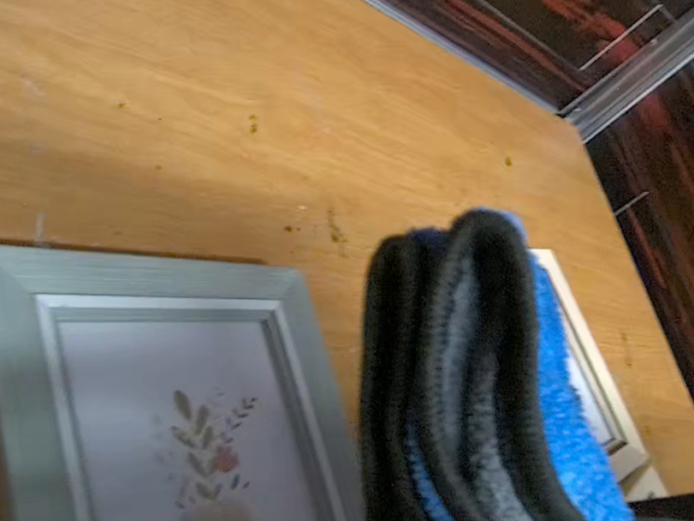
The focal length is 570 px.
Estimate how far from the lens point (673,162) is. Measure in inches.
Answer: That's 28.7 in.
Estimate how far from the lens point (376,477) is. Measure in inches.
Answer: That's 4.2 in.
Estimate how far from the lens point (519,440) is. Measure in inches.
Answer: That's 3.9 in.
Estimate how far from the lens point (371,319) is. Measure in inches.
Answer: That's 4.3 in.
Estimate how far from the lens point (0,362) is. Measure in inches.
Answer: That's 8.4 in.
Estimate how far from the lens point (468,43) is. Measure in inches.
Answer: That's 26.6 in.
Length of the straight line joining point (270,303) and point (371,319)? Measure in inches.
Answer: They're about 8.1 in apart.
